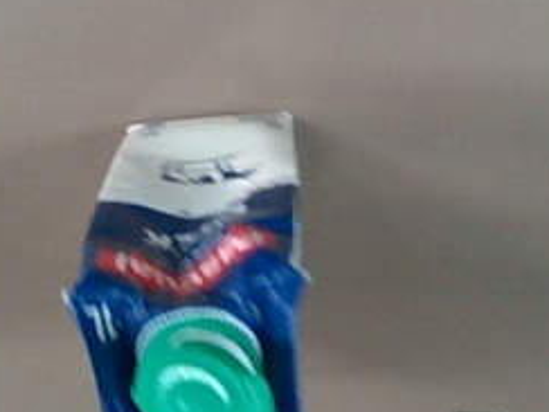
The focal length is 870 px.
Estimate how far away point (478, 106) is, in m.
0.398
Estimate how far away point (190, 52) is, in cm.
39.0
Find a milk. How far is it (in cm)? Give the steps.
Position in the image: (201, 343)
Edges: (88, 349), (296, 330)
Size in the image = √((296 − 88)² + (349 − 330)²) = 209 px
Real size ≈ 5.5 cm
Depth = focal length × real size / size in the image = 870 × 5.5 / 209 = 22.9 cm
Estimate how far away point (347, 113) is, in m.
0.397
